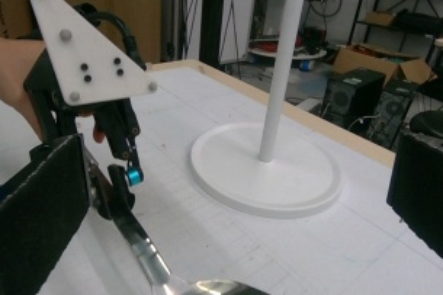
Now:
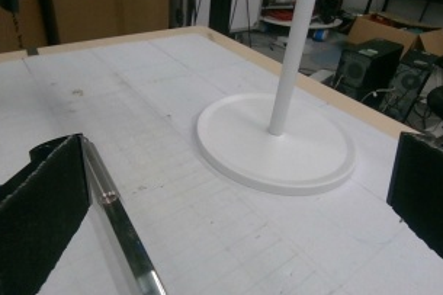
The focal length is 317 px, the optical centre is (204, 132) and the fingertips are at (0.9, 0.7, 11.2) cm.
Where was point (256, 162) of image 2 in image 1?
[248, 187]
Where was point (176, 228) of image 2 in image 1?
[173, 252]
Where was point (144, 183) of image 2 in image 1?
[141, 210]
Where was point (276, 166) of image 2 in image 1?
[267, 191]
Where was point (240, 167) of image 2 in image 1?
[232, 193]
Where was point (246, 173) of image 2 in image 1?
[238, 198]
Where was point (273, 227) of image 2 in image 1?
[266, 249]
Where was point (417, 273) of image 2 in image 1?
[403, 289]
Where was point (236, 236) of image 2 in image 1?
[230, 258]
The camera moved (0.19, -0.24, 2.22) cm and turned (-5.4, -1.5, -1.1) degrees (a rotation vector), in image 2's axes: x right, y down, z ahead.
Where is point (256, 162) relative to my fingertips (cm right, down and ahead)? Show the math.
In image 1: (248, 187)
Lens distortion: small
Without the rotation = (248, 187) rotated by (5.4, 1.5, 1.1) degrees = (255, 158)
Shift in y = 158 - 162 = -4 px, too small to triangulate
Depth by eye ≈ 35.9 cm
Right of the camera = (x - centre x) · depth / focal length = (256 - 204) · 35.9 / 317 = 5.9 cm
Down from the camera = (y - centre y) · depth / focal length = (162 - 132) · 35.9 / 317 = 3.4 cm
From the fingertips = (right, down, depth) - fingertips = (5.9, 3.4, 35.9) - (0.9, 0.7, 11.2) = (5.0, 2.7, 24.7) cm
Between the fingers? no
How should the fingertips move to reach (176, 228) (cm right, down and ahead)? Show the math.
In image 1: (173, 252)
Lens distortion: small, but there's too little parallax to triangulate reliably
Depth by eye ≈ 29.0 cm
Right of the camera = (x - centre x) · depth / focal length = (176 - 204) · 29.0 / 317 = -2.6 cm
Down from the camera = (y - centre y) · depth / focal length = (228 - 132) · 29.0 / 317 = 8.8 cm
From the fingertips = (right, down, depth) - fingertips = (-2.6, 8.8, 29.0) - (0.9, 0.7, 11.2) = (-3.5, 8.1, 17.8) cm
Between the fingers? no
